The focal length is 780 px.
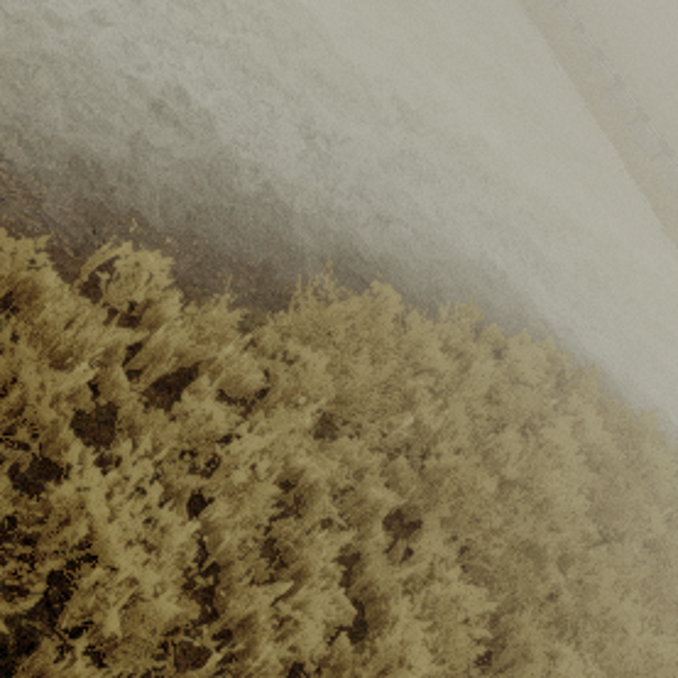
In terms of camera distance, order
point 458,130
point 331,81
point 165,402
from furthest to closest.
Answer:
point 458,130, point 331,81, point 165,402

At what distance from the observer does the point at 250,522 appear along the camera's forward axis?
5125mm

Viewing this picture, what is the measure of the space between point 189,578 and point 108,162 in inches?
127

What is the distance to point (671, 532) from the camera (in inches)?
374

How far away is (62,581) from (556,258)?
10.9 metres

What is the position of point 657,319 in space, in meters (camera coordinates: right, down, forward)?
(7.04, -0.43, 16.54)

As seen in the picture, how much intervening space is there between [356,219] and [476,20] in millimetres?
16346

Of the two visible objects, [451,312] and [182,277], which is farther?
[451,312]

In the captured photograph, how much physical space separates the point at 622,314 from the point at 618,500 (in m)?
7.04

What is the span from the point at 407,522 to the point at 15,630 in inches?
117

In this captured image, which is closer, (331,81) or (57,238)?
(57,238)

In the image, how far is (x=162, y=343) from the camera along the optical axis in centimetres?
525

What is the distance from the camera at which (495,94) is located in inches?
721

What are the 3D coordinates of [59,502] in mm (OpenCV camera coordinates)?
(-1267, 723, 4174)

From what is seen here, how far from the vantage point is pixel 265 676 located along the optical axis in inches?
184

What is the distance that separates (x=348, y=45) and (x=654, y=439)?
764 centimetres

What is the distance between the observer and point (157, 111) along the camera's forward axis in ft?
23.8

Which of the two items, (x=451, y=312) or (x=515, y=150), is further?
(x=515, y=150)

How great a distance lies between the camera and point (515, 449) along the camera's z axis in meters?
7.13

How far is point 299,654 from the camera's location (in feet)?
16.5

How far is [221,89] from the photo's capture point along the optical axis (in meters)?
8.36

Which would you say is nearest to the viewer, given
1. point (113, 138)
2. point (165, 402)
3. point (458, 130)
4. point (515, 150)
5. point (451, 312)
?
point (165, 402)

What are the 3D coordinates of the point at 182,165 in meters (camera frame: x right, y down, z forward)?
(-1.33, -1.56, 7.03)
